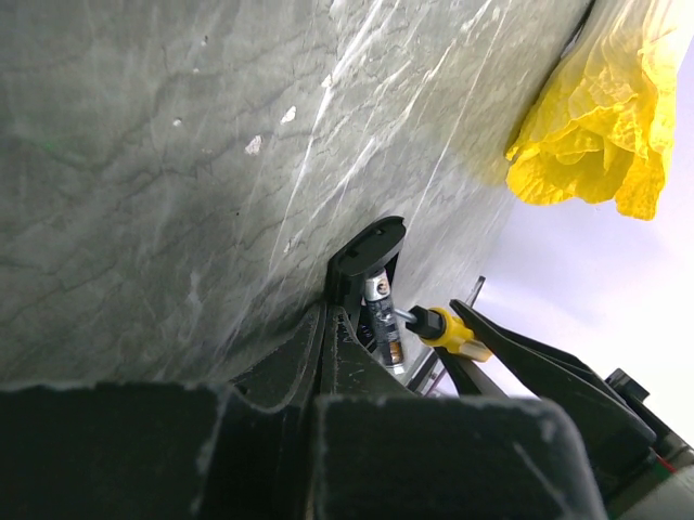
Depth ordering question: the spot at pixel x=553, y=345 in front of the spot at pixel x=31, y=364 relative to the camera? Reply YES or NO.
NO.

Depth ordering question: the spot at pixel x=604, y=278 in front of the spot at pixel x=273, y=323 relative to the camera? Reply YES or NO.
NO.

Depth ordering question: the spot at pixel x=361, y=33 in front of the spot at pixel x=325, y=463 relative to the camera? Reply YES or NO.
NO.

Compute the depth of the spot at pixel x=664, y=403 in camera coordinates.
Approx. 63.5 centimeters.

